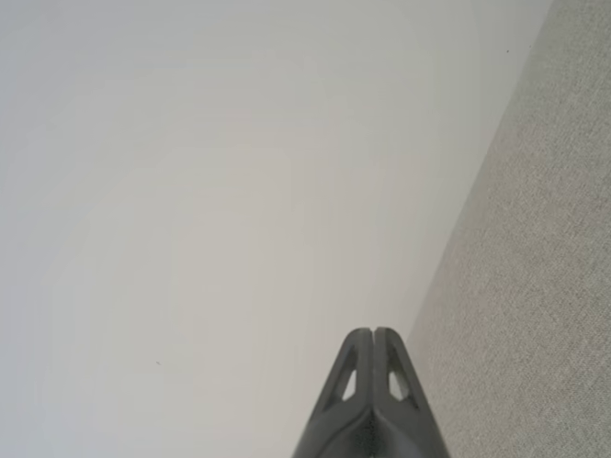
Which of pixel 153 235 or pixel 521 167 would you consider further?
pixel 153 235

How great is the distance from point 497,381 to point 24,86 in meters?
0.519

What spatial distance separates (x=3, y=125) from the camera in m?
0.514

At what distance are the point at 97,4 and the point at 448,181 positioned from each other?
40.7 centimetres

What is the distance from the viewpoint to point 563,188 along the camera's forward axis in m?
0.233

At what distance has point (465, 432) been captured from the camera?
27.5 centimetres

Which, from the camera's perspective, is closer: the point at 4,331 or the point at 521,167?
the point at 521,167

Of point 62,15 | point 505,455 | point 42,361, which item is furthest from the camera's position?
point 42,361

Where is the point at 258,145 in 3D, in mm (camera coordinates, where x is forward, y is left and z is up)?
(524, 50, 92)

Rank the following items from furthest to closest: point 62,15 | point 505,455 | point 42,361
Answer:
point 42,361 → point 62,15 → point 505,455

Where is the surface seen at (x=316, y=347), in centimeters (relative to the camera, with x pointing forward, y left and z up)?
(64.4, -1.6, -16.9)

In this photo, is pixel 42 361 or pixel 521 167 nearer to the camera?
pixel 521 167

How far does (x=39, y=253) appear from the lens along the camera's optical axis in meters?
0.578

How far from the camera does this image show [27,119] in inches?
20.25

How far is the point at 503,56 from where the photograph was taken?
0.486 m

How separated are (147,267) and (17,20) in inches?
11.11

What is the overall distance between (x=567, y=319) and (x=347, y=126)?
35.9 cm

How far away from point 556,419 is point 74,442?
73.0 centimetres

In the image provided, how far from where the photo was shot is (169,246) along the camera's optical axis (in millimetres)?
578

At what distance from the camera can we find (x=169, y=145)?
527mm

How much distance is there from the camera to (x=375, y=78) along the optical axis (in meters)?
0.496

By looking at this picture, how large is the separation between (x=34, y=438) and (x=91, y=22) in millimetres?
586

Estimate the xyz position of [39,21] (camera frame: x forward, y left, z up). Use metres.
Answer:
(0.475, 0.250, 0.197)
